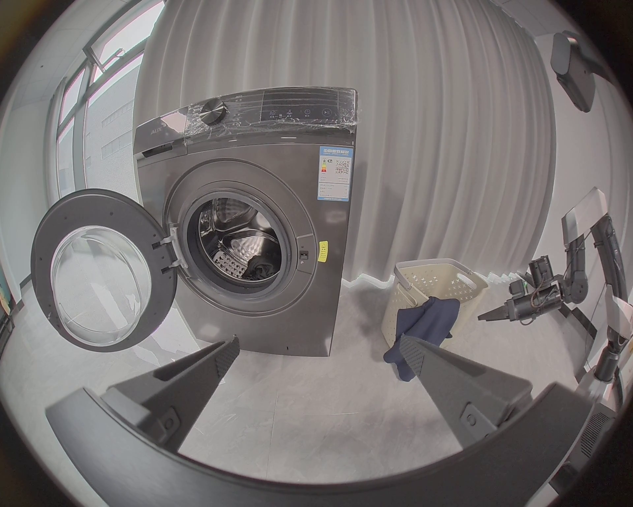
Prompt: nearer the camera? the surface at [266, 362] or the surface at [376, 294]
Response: the surface at [266, 362]

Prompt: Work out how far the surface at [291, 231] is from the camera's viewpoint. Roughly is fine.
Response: 40 centimeters

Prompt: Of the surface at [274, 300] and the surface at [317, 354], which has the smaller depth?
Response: the surface at [274, 300]

